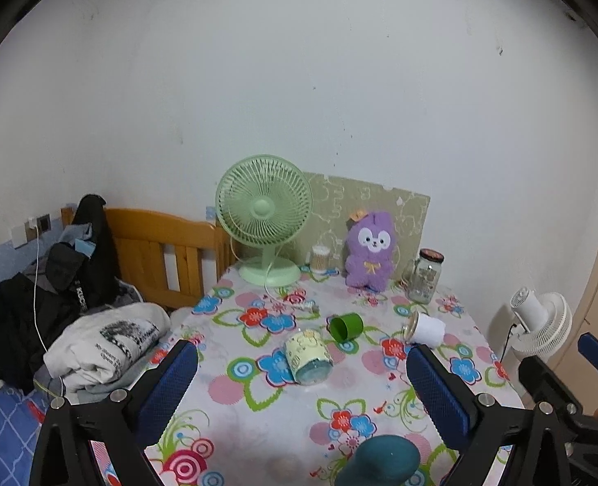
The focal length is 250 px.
depth from camera for the teal cup at x=376, y=468
Measure in m. Format: JSON
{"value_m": 0.140}

Could you check which is nearer to the camera, the yellow patterned cup at x=308, y=357 or the purple plush toy at x=371, y=250? Format: JSON
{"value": "yellow patterned cup"}

How far away does the cotton-swab pot at x=320, y=259 sit from the point where this was shot in m? Format: JSON
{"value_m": 0.735}

Quick one: depth of the green cup at x=346, y=328 in m? Format: JSON
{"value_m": 0.439}

Please report the distance between the lens and the white cup at x=425, y=329. Measure in m. Format: JSON
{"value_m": 0.430}

